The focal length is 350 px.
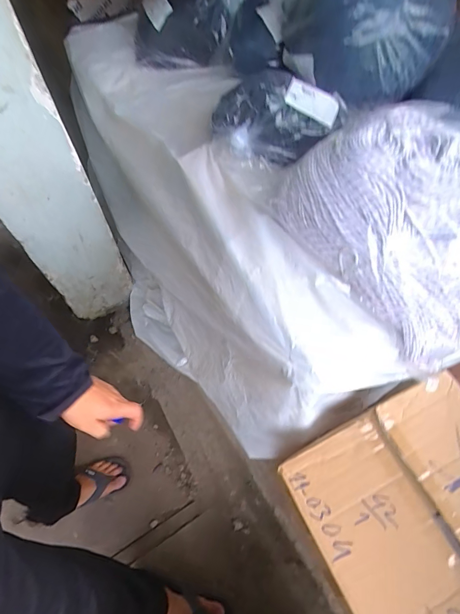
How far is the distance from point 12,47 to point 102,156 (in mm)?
376

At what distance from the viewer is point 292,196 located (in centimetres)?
57.3

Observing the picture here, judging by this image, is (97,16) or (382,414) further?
(97,16)

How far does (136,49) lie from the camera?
80.4cm

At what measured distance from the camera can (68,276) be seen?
957mm

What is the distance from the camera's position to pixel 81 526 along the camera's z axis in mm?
916

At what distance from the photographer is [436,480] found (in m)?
0.541

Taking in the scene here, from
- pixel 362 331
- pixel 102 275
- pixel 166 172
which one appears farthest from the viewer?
pixel 102 275

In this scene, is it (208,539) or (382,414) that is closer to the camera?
(382,414)

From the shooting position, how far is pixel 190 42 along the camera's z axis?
0.767 m

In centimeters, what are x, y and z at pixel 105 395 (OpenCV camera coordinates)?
(-18.4, 13.0, 50.9)

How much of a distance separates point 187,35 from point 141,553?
122.8cm

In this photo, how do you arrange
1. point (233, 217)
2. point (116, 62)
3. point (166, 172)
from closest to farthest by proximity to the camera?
point (233, 217) < point (166, 172) < point (116, 62)

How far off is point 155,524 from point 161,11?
1218mm

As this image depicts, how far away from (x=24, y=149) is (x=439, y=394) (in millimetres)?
908

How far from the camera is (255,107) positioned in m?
0.619

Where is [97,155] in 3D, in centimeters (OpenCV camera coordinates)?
(-36.3, -41.7, 95.4)

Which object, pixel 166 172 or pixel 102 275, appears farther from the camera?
pixel 102 275

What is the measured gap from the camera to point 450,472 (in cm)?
54.4

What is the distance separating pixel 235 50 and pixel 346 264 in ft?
1.644

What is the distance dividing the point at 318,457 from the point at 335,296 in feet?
0.853

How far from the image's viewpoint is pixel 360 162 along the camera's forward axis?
519 mm

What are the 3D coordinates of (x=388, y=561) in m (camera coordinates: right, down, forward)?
(0.225, 0.361, 0.491)
